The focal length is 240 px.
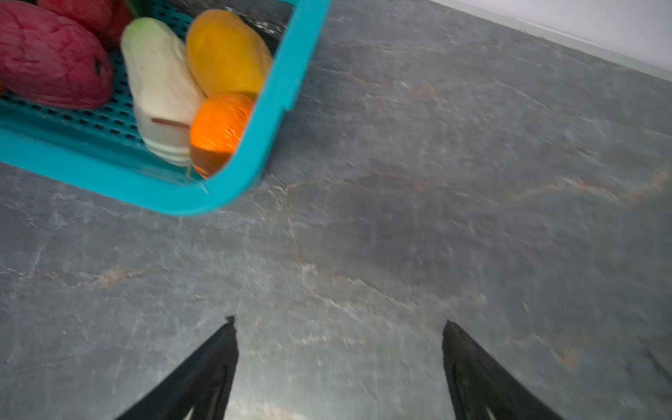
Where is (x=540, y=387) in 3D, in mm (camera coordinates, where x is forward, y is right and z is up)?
(190, 162, -141)

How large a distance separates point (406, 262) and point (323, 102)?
16.4 centimetres

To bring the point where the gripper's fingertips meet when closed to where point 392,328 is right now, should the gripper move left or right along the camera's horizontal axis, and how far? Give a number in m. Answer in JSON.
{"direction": "right", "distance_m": 0.044}

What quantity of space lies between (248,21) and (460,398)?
0.902 ft

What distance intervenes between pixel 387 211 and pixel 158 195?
166 mm

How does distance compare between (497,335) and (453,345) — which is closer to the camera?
(453,345)

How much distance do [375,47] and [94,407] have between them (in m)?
0.375

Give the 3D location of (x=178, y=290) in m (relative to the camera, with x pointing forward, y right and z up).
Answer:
(0.191, -0.131, -0.067)

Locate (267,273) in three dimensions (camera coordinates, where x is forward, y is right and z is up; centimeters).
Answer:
(19.8, -6.1, -5.6)

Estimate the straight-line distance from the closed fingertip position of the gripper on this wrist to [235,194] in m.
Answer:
0.071

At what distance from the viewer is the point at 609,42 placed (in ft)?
0.908

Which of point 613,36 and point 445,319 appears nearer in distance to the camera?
point 445,319

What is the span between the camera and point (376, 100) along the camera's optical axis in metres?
0.239

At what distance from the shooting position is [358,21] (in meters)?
0.259

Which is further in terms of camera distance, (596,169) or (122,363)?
(596,169)

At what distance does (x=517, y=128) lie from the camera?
241 millimetres

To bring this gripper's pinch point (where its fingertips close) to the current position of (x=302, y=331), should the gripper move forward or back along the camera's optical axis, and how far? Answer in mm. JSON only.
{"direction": "forward", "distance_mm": 95}

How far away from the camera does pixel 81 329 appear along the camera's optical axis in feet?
0.596

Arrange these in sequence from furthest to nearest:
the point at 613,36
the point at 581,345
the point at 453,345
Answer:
1. the point at 613,36
2. the point at 581,345
3. the point at 453,345

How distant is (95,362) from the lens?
0.582 feet

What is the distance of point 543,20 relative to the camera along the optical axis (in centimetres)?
28.1

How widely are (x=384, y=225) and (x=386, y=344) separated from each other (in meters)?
0.091

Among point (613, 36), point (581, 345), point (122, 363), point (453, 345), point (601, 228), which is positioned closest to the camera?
point (453, 345)

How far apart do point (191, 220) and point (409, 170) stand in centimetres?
20.0

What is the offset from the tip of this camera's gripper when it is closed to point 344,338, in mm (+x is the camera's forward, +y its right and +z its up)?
(96, 5, -53)

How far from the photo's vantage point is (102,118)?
221 mm

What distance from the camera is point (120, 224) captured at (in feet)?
0.657
